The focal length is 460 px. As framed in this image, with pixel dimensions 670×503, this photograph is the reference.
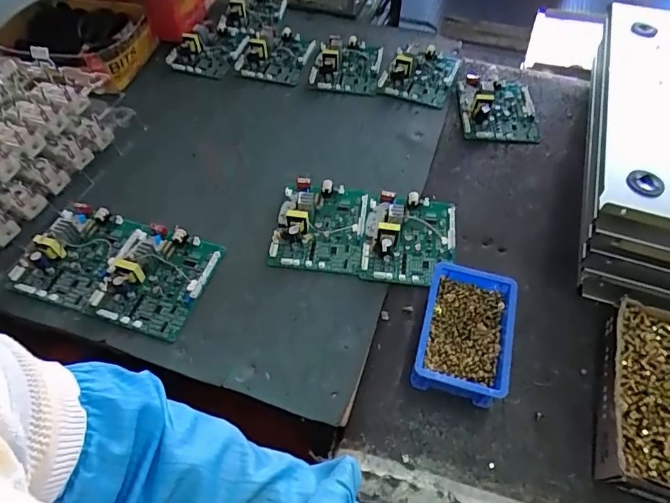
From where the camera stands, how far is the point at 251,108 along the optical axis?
0.804 m

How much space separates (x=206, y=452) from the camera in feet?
1.035

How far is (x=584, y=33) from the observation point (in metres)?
1.275

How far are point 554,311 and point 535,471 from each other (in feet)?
0.676

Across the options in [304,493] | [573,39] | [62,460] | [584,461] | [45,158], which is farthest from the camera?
[573,39]

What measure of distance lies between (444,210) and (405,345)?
22.0cm

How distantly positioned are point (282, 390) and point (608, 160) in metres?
0.467

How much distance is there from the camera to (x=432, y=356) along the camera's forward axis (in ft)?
1.680

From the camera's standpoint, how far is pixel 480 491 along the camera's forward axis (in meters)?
0.473

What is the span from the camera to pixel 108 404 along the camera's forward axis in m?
0.282

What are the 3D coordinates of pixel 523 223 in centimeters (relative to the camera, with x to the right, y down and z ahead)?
(27.7, -4.1, 67.4)

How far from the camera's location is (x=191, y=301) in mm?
588

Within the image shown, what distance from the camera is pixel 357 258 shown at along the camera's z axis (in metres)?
0.625

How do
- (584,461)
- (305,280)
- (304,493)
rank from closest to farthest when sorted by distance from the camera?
(304,493) < (584,461) < (305,280)

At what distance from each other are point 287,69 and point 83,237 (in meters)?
0.463

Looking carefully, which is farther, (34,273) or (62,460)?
(34,273)

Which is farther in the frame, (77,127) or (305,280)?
(77,127)

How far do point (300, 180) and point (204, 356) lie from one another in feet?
0.927

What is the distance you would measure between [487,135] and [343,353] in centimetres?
45.7

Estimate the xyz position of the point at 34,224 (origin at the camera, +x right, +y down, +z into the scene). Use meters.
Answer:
(-0.442, -0.040, 0.676)

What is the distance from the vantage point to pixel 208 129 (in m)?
0.774

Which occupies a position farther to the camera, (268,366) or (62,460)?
(268,366)

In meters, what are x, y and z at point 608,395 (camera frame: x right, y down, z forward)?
(0.296, 0.156, 0.498)
